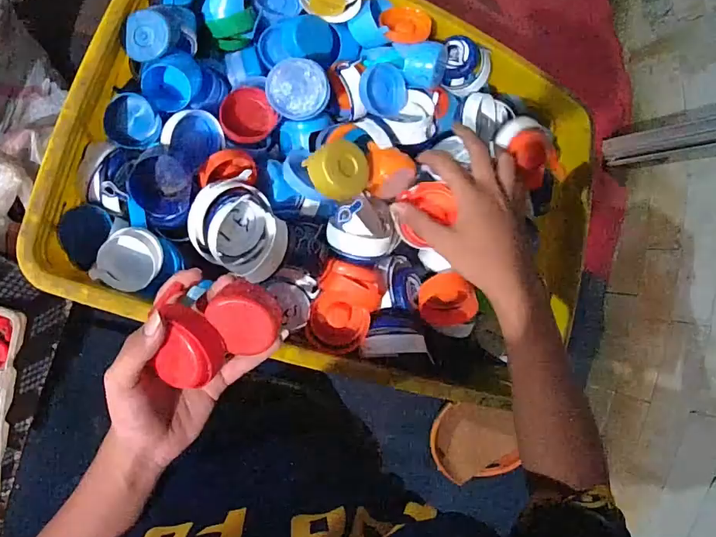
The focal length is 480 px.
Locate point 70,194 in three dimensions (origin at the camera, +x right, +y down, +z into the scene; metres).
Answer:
(-0.269, -0.071, 0.386)

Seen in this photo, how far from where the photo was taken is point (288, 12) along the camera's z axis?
491 millimetres

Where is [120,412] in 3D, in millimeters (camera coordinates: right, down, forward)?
(-173, 111, 311)

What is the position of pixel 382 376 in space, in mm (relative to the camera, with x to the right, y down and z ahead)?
(27, 109, 475)

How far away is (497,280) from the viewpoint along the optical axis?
411 mm

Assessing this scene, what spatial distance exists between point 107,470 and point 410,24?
1.761ft

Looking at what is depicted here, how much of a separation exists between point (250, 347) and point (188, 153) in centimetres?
21.4

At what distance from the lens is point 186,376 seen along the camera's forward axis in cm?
31.5

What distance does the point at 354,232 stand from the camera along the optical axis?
0.437m

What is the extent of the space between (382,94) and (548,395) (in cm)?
34.9

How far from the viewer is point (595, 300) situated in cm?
199.7

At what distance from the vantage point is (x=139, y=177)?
0.418 metres

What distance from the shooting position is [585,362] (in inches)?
76.01

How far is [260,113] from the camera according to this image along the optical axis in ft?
1.505

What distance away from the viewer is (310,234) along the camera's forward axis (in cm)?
46.4
